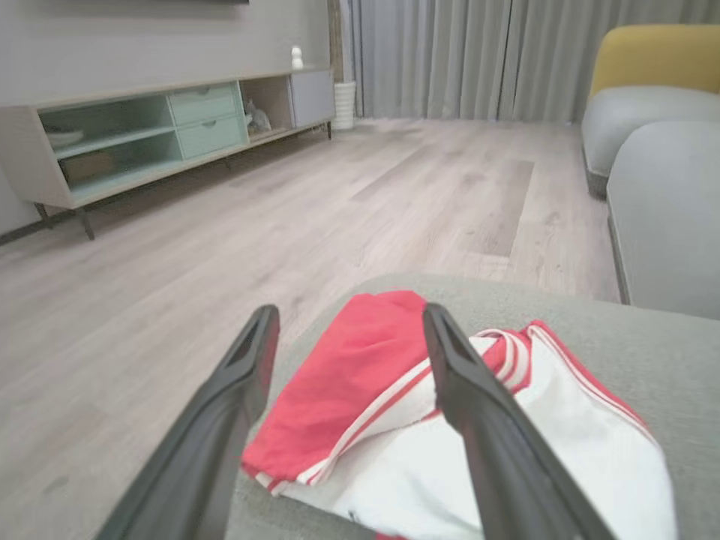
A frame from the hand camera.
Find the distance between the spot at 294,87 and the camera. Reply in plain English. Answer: It's roughly 2.3 m from the lens.
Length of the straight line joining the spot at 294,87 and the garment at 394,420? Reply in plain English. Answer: About 2.5 m.
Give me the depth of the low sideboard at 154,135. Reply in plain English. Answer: 1.6 m or so.
